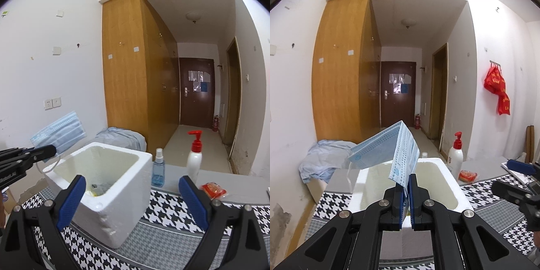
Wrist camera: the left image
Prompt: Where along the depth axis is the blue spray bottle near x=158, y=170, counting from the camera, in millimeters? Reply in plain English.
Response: The range from the camera to the blue spray bottle near x=158, y=170 is 375 millimeters.

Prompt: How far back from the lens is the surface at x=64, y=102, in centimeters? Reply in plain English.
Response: The surface at x=64, y=102 appears at a camera distance of 107.2 centimeters.

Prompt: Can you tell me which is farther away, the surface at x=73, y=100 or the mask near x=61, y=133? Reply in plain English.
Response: Looking at the surface at x=73, y=100 and the mask near x=61, y=133, the one further back is the surface at x=73, y=100.

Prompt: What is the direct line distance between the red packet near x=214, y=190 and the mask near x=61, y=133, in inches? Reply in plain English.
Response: The estimated distance from the mask near x=61, y=133 to the red packet near x=214, y=190 is 16.3 inches.

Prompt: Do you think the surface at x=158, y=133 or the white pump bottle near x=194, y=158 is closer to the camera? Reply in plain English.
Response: Between the surface at x=158, y=133 and the white pump bottle near x=194, y=158, the one more in the foreground is the white pump bottle near x=194, y=158.

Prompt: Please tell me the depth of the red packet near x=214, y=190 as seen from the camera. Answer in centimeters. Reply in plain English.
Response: Along the camera's viewing axis, the red packet near x=214, y=190 is 30.4 centimeters out.

